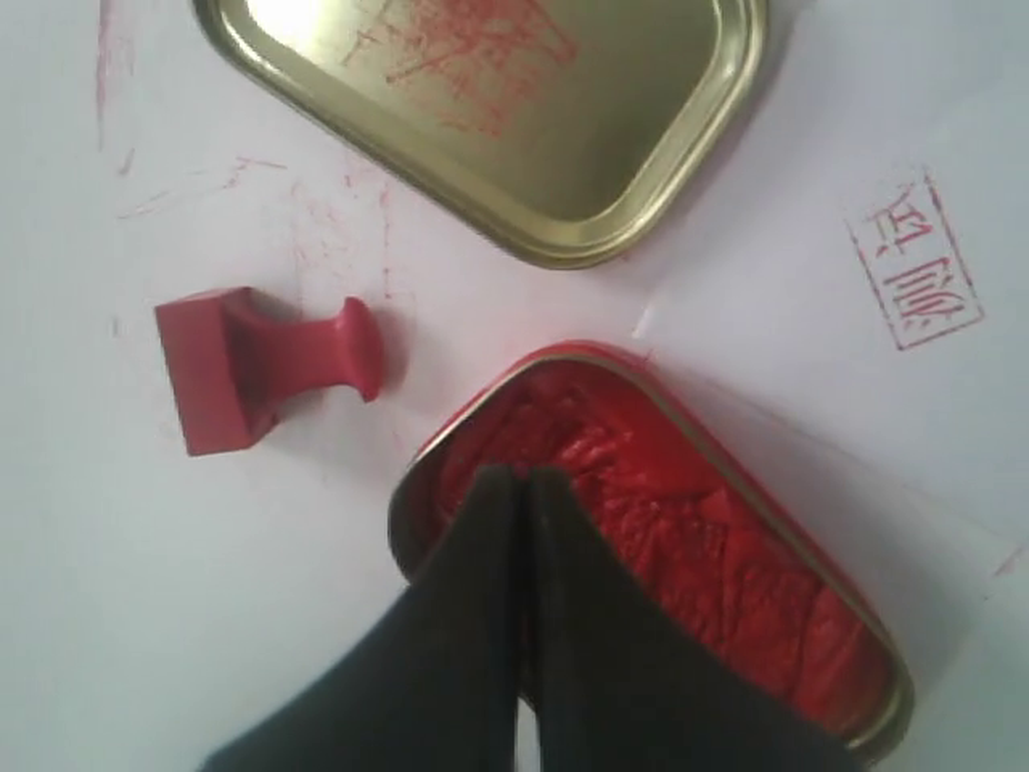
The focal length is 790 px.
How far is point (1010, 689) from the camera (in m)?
0.201
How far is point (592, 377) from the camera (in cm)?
19.7
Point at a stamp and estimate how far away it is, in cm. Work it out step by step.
Location: (258, 365)
Edge pixels: (170, 384), (382, 334)
Span in the image = √((382 − 170)² + (384 − 334)²) = 218 px
True span ≈ 5.4 cm
Distance = focal length × true span ÷ span in the image = 790 × 5.4 ÷ 218 = 19.6 cm
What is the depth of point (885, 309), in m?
0.188
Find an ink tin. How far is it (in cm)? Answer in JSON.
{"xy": [692, 533], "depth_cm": 20.1}
